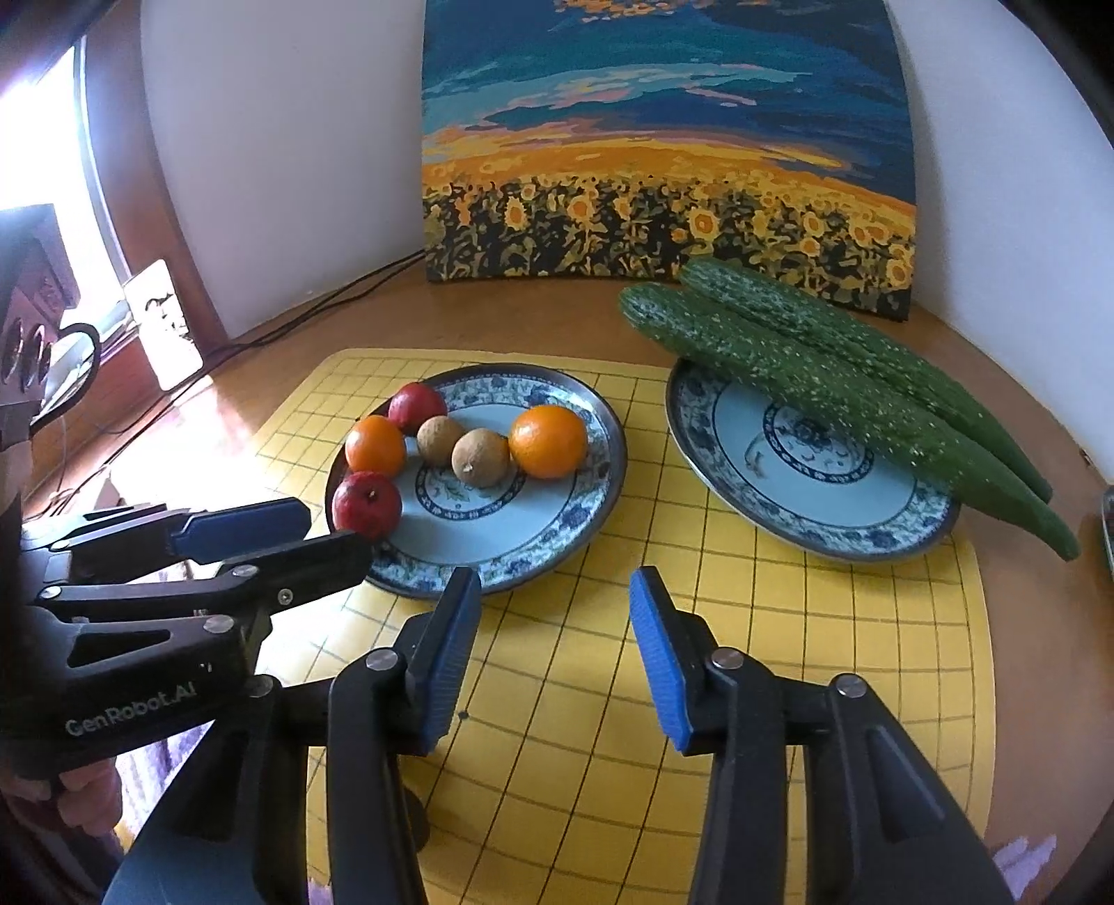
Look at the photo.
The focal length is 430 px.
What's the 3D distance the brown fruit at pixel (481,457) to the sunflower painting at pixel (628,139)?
Around 0.322 metres, point to point.

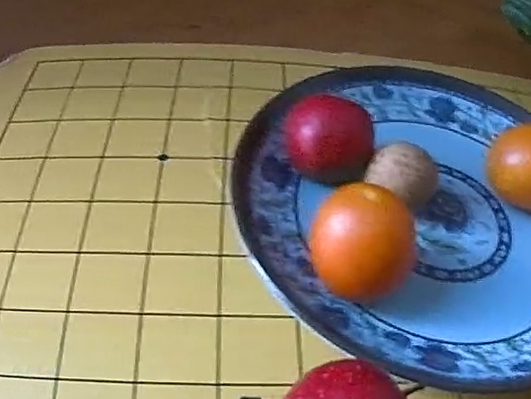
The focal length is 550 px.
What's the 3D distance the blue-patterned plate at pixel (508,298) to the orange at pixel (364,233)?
Around 0.064 metres, point to point.

